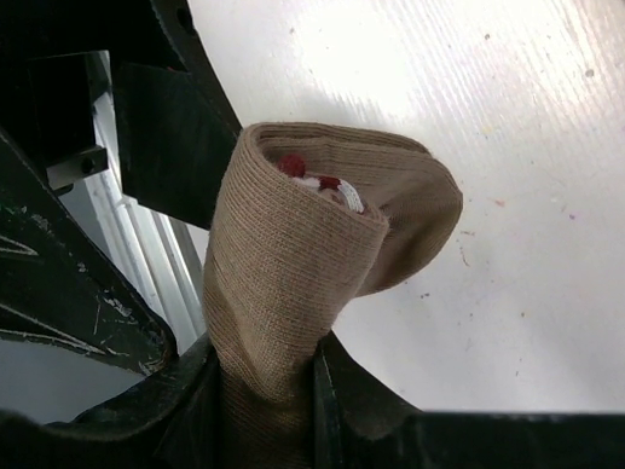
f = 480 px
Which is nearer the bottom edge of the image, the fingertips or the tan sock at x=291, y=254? The fingertips are nearer the bottom of the image than the tan sock at x=291, y=254.
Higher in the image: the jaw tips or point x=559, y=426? In the image, the jaw tips appear higher than point x=559, y=426.
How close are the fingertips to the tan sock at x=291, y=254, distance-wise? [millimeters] About 58 millimeters from the tan sock at x=291, y=254.
